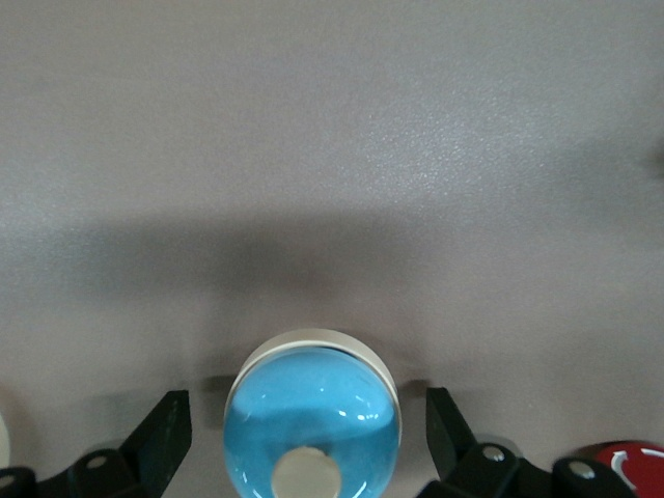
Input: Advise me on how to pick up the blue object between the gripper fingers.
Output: Grip it gently by its sides near the base and avoid pressing the button on top.
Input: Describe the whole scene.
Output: A shiny light-blue dome with a pale rim and a pale button on top, which looks like a call bell, sits on a plain grey surface between two black gripper fingers. Part of a glossy red object with a white mark shows at the right edge, and a bit of something white shows at the left edge.
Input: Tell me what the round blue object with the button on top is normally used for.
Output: Ringing to get someone's attention.
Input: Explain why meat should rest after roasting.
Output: Resting helps the meat hold on to its juices when it is sliced.
Input: Give me the depth of pixel (x=79, y=357).
Output: Approx. 0.151 m.
